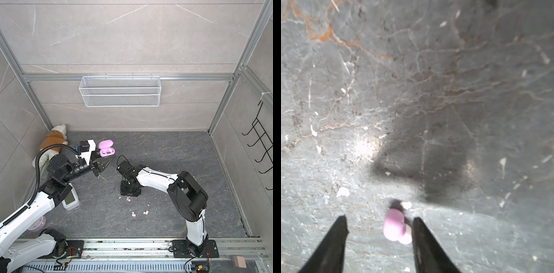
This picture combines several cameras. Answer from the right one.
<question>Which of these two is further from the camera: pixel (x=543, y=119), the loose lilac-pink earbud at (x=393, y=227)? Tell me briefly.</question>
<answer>Looks like the loose lilac-pink earbud at (x=393, y=227).</answer>
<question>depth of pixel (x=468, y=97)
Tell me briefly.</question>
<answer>It's about 8.4 centimetres away.</answer>
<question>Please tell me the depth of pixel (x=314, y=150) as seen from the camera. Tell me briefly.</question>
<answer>10.3 centimetres from the camera.</answer>
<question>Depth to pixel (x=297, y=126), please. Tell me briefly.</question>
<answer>Estimated at 9.7 centimetres.</answer>
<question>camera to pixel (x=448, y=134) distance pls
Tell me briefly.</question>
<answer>9.2 centimetres or so.</answer>
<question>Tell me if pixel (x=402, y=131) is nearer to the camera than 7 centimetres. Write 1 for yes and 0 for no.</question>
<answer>0</answer>
